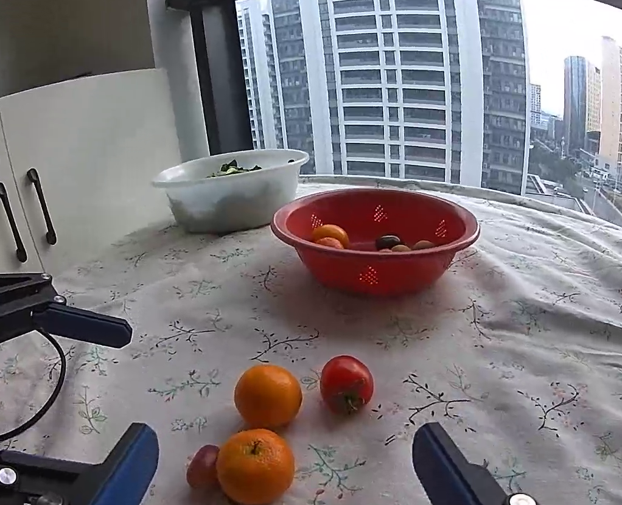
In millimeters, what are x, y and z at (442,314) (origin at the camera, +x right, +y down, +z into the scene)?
(108, 47, 291)

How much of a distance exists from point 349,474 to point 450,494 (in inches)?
4.21

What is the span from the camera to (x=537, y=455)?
16.0cm

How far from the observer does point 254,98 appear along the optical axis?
2.835ft

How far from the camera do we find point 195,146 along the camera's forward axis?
33.15 inches

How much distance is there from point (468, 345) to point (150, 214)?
0.67 meters

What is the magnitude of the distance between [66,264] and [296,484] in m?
0.57

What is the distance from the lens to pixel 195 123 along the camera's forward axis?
0.83 metres

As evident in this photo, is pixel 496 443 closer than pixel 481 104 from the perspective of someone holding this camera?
Yes

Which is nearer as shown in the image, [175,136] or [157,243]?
[157,243]

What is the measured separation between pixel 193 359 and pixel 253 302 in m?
0.08

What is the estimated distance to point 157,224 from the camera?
581 millimetres

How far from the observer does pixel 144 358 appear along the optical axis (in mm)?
263

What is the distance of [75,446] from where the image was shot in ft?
0.58

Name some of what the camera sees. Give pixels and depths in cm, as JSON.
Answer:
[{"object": "grape", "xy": [203, 465], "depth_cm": 15.8}, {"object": "stemmed orange", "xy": [255, 467], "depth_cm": 14.6}]

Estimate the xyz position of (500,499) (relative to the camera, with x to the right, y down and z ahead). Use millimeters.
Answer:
(45, 52, 63)

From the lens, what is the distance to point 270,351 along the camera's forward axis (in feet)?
0.86

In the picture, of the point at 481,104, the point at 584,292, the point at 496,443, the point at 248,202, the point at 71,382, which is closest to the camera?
the point at 496,443
